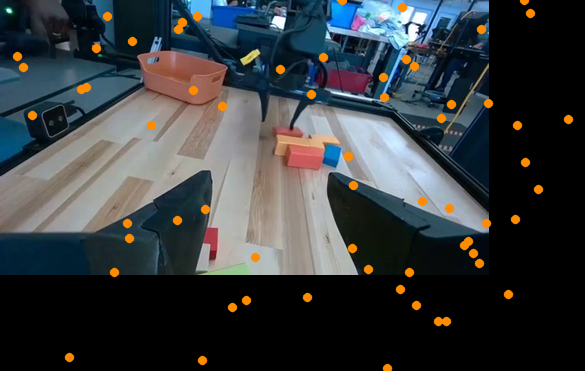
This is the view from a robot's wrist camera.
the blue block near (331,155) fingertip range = 38.9 cm
